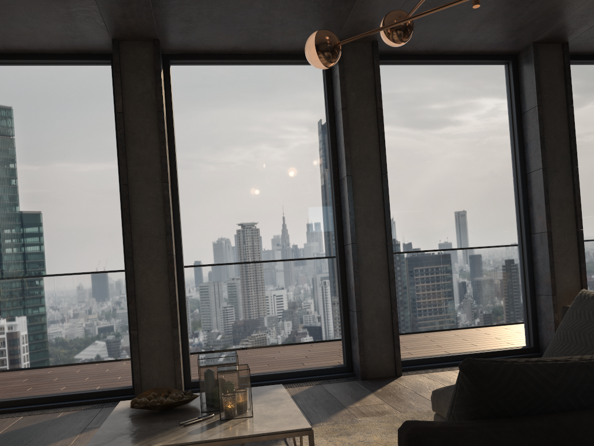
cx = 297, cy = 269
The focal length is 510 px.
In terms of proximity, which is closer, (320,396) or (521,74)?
(320,396)

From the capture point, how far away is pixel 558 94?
16.1ft

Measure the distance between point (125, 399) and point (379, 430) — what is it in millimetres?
2370

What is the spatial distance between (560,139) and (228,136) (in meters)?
3.16

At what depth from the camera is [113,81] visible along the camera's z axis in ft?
14.7

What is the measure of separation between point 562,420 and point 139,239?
385 centimetres

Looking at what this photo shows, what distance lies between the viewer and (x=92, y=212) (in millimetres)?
4449

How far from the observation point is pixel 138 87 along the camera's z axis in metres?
4.28

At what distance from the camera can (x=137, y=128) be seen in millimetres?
4270

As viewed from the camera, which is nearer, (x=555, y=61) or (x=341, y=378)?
(x=341, y=378)

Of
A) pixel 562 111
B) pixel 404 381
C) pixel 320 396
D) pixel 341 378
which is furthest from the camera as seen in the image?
pixel 562 111

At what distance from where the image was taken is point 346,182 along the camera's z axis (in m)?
4.55

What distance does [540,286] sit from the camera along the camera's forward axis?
4978mm

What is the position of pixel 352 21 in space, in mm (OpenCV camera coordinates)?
(455, -2042, 4208)

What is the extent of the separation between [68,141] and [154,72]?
0.96m

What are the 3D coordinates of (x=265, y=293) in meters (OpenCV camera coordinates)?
(-0.28, 0.21, 4.68)

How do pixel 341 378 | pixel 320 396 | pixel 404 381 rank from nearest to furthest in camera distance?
1. pixel 320 396
2. pixel 404 381
3. pixel 341 378

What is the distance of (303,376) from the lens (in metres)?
4.68

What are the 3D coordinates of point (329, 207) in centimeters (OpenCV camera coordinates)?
(31, -59, 480)

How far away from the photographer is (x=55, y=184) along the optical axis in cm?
441

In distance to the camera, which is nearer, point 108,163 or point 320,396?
point 320,396

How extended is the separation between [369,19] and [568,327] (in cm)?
302

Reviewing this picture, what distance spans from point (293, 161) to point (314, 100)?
2.02ft
